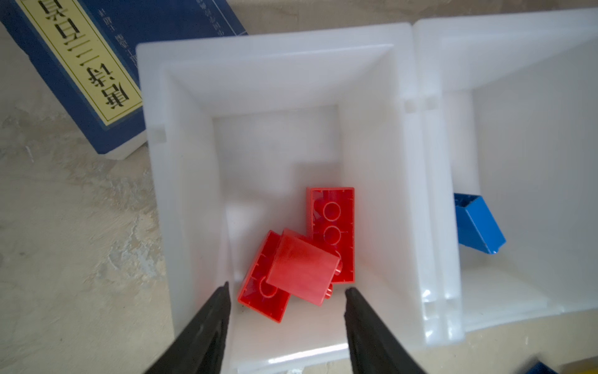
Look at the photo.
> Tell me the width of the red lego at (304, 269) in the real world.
Close to 3.7 cm.
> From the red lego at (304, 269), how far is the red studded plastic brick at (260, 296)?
Straight line: 3.7 cm.
